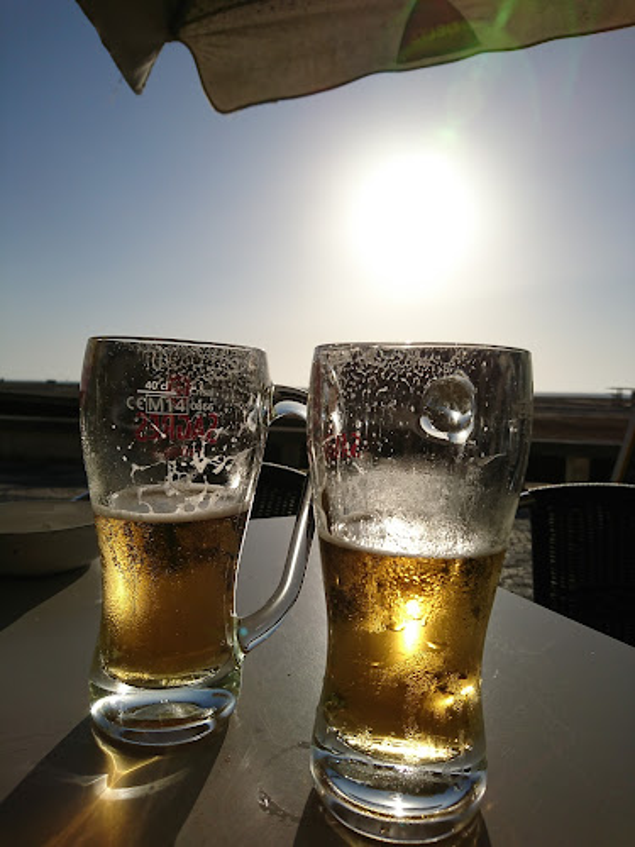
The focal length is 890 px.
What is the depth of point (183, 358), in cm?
33.9
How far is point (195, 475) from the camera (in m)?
0.35
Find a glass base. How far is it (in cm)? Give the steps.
Position in the image: (161, 710)
Endpoints: (92, 715), (234, 705)
Size in pixels = √((234 − 92)² + (715 − 705)²) = 142 px
Physical size ≈ 5.4 cm
Distance from the camera = focal length × physical size ÷ size in pixels = 890 × 5.4 ÷ 142 = 33.8 cm
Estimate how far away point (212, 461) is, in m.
0.35
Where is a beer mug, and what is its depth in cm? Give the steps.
Position in the image: (410, 571)
Endpoints: (393, 839), (424, 344)
Size in pixels = √((424 − 393)² + (839 − 344)²) = 496 px
Physical size ≈ 17.2 cm
Distance from the camera = focal length × physical size ÷ size in pixels = 890 × 17.2 ÷ 496 = 30.9 cm
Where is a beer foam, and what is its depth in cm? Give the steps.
Position in the image: (410, 539)
Endpoints: (319, 531), (505, 546)
Size in pixels = √((505 − 319)² + (546 − 531)²) = 187 px
Physical size ≈ 6.5 cm
Distance from the camera = focal length × physical size ÷ size in pixels = 890 × 6.5 ÷ 187 = 30.9 cm
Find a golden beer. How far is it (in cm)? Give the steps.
Position in the image: (405, 651)
Endpoints: (403, 556), (408, 764)
Size in pixels = √((408 − 403)² + (764 − 556)²) = 208 px
Physical size ≈ 7.3 cm
Distance from the camera = focal length × physical size ÷ size in pixels = 890 × 7.3 ÷ 208 = 31.2 cm
